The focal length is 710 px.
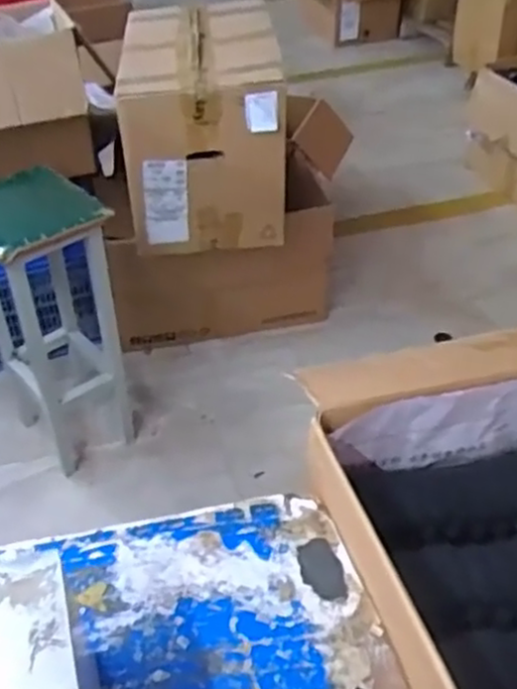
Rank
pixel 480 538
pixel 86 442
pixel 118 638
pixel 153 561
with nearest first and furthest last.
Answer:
pixel 118 638 → pixel 153 561 → pixel 480 538 → pixel 86 442

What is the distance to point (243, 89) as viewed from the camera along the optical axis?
1.614 metres

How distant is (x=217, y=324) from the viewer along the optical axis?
7.254ft

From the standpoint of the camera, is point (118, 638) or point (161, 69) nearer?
point (118, 638)

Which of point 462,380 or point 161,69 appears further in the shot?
point 161,69

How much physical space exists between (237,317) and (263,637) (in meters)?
1.617

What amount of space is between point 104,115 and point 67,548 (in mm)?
1716

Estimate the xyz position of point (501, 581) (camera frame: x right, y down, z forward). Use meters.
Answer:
(0.243, 0.240, 0.718)

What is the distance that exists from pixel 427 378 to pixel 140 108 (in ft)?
3.431

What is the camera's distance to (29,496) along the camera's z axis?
1.675 metres

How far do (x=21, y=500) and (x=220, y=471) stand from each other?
0.505 metres

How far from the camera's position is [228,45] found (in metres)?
1.846

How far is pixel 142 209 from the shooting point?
1758 millimetres

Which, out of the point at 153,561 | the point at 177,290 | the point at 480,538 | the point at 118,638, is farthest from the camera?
the point at 177,290

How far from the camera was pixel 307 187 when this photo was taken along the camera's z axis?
1.993 meters

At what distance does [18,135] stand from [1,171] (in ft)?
0.349

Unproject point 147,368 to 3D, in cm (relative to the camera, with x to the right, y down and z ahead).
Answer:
(-34.0, 7.5, 212.5)

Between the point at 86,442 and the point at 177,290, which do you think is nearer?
the point at 86,442

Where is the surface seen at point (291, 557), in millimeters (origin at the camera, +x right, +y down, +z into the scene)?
(32, 215, 700)

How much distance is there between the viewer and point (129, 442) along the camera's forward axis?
1.854 m

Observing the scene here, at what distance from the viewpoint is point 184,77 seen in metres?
1.642

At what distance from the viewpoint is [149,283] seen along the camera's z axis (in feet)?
6.746

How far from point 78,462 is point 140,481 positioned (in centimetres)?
16.4
